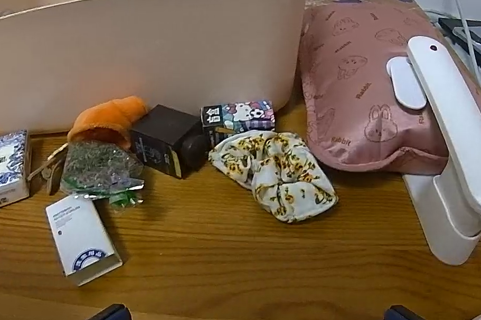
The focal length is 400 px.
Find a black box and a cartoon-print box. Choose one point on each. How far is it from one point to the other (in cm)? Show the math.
Black box: pixel (169, 141), depth ≈ 24.6 cm
Cartoon-print box: pixel (222, 122), depth ≈ 27.1 cm
Gap across the image ≈ 3.6 cm
Depth gap = 27.1 - 24.6 = 2.5 cm
Distance = sqrt(gap across the image^2 + depth gap^2) = sqrt(3.6^2 + 2.5^2) = 4.4 cm
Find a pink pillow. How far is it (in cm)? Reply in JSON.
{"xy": [357, 126], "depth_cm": 23.7}
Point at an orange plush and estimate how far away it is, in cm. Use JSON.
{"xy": [107, 122], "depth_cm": 24.4}
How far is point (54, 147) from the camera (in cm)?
29.0
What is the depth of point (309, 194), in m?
0.23
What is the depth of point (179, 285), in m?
0.22
